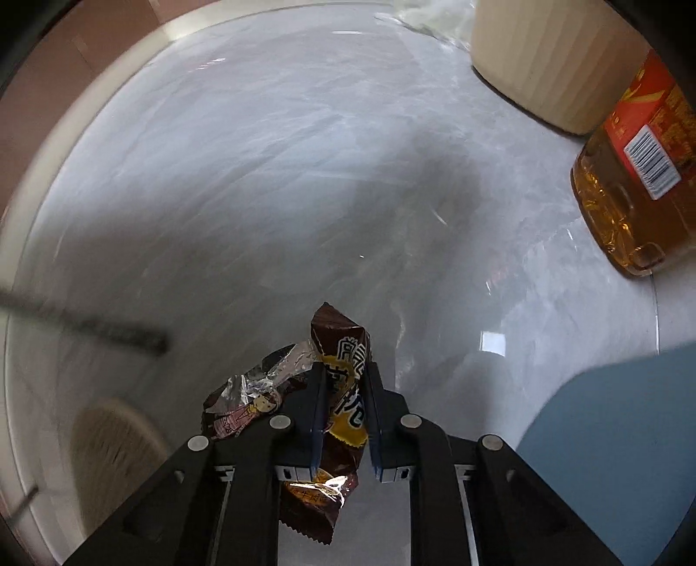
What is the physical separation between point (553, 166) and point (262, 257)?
286 mm

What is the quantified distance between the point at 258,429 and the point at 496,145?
27.4cm

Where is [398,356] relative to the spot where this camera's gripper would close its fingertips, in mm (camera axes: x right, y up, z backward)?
(31, 5, -23)

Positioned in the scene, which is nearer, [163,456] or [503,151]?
[163,456]

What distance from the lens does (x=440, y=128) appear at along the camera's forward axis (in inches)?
7.67

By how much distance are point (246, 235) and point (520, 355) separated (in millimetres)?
207

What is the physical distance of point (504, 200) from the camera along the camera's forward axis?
173 millimetres

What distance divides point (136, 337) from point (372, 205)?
209mm

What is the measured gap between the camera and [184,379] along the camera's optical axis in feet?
0.512

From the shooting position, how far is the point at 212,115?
0.743 feet

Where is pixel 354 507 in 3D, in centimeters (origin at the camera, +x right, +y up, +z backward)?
(0.7, -12.5, -12.9)

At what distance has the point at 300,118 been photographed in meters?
0.208

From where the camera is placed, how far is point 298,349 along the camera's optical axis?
4.65 inches

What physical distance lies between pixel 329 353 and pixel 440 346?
0.077 metres

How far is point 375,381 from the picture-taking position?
3.77 inches

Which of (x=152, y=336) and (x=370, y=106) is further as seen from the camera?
(x=370, y=106)

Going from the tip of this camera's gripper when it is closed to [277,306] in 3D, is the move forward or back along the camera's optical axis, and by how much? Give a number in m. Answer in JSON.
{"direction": "forward", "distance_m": 0.035}

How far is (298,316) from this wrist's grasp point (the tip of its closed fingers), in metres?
0.052

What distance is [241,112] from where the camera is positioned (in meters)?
0.221

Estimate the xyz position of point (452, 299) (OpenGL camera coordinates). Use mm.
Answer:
(68, 2, -158)

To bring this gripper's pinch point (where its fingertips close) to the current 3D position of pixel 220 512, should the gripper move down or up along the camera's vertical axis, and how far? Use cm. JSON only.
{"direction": "down", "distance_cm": 2.2}

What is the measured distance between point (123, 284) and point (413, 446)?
0.253 m

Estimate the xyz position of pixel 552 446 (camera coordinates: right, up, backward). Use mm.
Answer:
(134, -92, -114)

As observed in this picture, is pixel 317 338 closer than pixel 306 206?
Yes

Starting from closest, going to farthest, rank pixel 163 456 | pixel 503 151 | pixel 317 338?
1. pixel 317 338
2. pixel 163 456
3. pixel 503 151

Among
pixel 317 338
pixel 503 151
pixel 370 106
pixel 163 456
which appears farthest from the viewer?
pixel 370 106

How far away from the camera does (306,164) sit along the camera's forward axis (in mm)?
191
